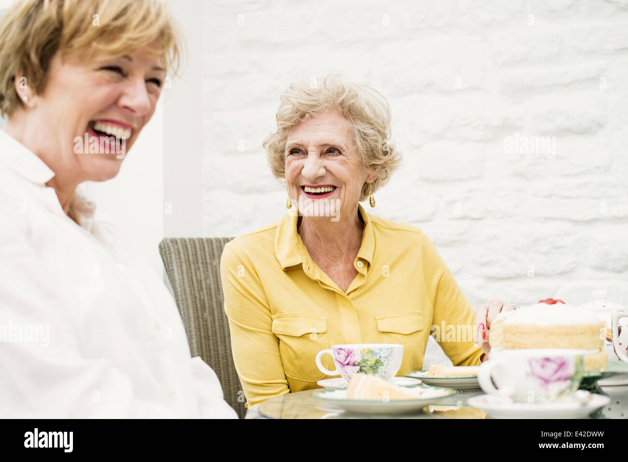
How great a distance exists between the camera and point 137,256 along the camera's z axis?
36.9 inches

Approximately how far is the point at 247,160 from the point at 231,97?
0.88ft

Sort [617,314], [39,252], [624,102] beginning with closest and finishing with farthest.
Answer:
[39,252], [617,314], [624,102]

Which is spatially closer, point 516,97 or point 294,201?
point 294,201

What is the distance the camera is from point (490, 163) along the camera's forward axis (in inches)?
94.1

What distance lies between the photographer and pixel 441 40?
8.05ft

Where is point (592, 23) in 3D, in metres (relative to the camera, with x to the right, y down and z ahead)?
(1.03, -0.77, 2.35)

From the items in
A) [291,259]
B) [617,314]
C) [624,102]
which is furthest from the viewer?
[624,102]

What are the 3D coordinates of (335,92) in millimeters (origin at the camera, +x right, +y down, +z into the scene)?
(61, -395, 1807)

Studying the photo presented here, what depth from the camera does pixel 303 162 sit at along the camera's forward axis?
1782 mm

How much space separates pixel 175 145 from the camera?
2.47m

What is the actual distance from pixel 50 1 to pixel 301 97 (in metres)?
1.05

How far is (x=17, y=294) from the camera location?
0.66 meters

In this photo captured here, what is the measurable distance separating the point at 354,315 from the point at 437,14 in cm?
139

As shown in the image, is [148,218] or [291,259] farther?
[148,218]

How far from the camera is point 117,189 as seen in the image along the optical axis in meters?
2.36

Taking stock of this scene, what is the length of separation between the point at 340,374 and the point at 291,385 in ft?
1.68

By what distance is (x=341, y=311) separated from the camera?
1.65m

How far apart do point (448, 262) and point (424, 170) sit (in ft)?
1.20

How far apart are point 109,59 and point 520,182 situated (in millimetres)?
1898

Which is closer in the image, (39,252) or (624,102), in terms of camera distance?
(39,252)

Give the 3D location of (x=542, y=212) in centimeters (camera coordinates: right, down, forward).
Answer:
(85, -7, 236)

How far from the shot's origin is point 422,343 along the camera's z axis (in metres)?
1.70
